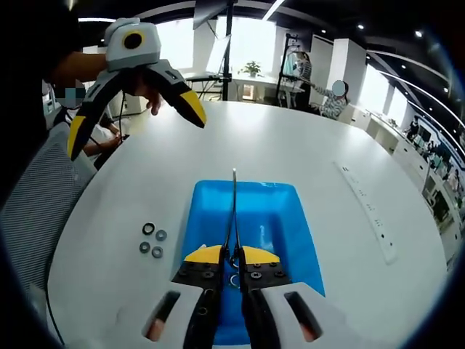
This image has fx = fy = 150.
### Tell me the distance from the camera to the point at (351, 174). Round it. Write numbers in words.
Twelve inches.

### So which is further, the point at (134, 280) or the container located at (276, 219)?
The container located at (276, 219).

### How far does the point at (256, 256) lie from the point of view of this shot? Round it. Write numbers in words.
Four inches.

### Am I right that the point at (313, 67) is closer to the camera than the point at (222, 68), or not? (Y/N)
N.

